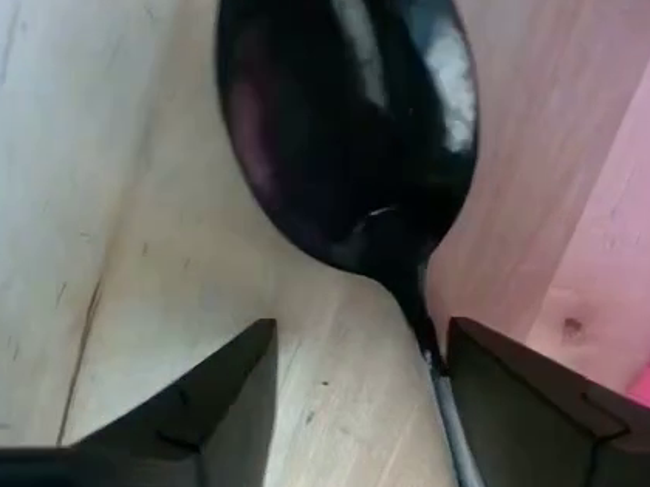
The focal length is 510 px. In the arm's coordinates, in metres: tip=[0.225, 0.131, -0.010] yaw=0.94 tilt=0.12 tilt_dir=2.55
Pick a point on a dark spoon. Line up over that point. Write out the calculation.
Dark spoon: at (344, 124)
Where the gripper would land: (374, 340)
Error right in the image ≈ -0.008 m
Error up in the image ≈ 0.046 m
Image right, in the arm's axes = (cos(yaw), sin(yaw)) = (cos(0.94), sin(0.94)) = (0.590, 0.808)
Image up, in the arm's axes = (-sin(yaw), cos(yaw)) = (-0.808, 0.590)
Move = error right × image right + error up × image up = -0.008 × (0.590, 0.808) + 0.046 × (-0.808, 0.590) = (-0.042, 0.021) m
New position = tip + move = (0.225, 0.131) + (-0.042, 0.021) = (0.183, 0.152) m
Length of the move = √((-0.042)² + 0.021²) = 0.047 m
Already lined up (within 0.02 m)? 0.047 ≥ 0.02, so no
